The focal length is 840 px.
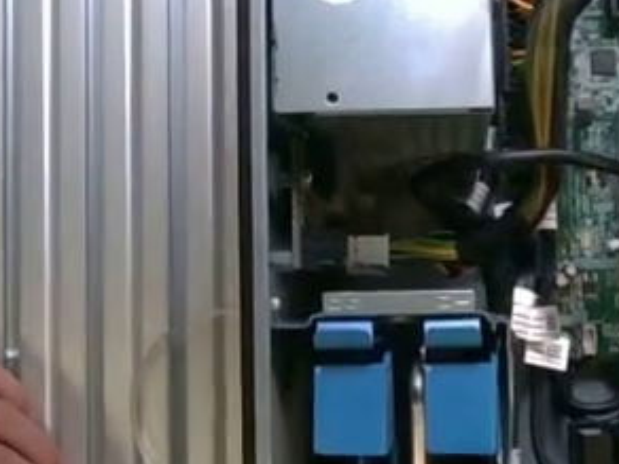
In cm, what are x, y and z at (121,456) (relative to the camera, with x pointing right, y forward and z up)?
(-8.9, 41.9, -10.9)

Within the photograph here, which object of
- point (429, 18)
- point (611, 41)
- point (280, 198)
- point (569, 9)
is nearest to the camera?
point (429, 18)

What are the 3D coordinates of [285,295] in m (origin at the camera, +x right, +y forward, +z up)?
(-0.007, 0.262, -0.020)

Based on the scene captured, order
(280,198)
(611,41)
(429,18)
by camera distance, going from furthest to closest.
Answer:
(611,41) > (280,198) > (429,18)

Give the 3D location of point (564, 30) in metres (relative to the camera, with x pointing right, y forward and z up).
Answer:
(0.092, 0.293, 0.073)

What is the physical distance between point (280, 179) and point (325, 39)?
1.72 inches

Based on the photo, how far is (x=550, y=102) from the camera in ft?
0.967

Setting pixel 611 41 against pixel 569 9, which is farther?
pixel 611 41

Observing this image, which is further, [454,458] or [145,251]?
[145,251]

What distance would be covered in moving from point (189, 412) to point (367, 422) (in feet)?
0.630

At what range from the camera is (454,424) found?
23.7cm

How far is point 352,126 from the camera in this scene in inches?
9.97

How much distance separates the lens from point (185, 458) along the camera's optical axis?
0.413 meters

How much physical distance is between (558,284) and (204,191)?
17.7cm

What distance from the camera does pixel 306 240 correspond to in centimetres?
26.3

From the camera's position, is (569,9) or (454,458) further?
(569,9)

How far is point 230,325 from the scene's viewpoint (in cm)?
41.4

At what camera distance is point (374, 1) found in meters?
0.239

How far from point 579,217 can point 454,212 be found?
6.7cm

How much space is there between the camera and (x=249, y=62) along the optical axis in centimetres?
23.9

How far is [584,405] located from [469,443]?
13.6 cm

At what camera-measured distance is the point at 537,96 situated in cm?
29.6

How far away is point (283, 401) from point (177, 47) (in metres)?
0.237
